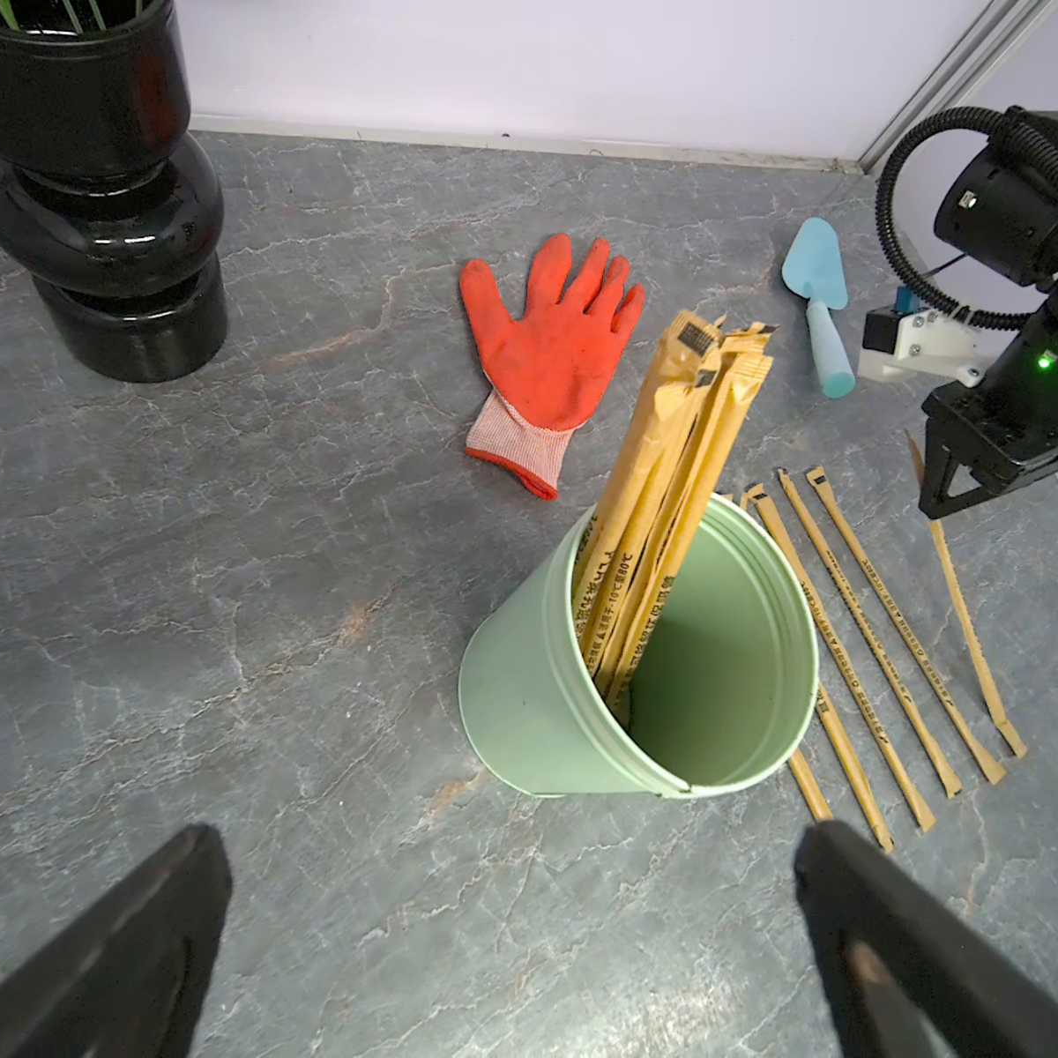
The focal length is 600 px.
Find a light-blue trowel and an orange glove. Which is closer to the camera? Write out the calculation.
Light-blue trowel: at (814, 273), depth ~ 56.8 cm
Orange glove: at (549, 354), depth ~ 43.3 cm
Compare the depths: 43.3 < 56.8
Answer: orange glove
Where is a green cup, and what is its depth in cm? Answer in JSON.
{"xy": [726, 677], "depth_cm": 26.4}
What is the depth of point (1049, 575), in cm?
52.5
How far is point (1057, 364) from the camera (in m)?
0.307
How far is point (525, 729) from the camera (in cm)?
24.4
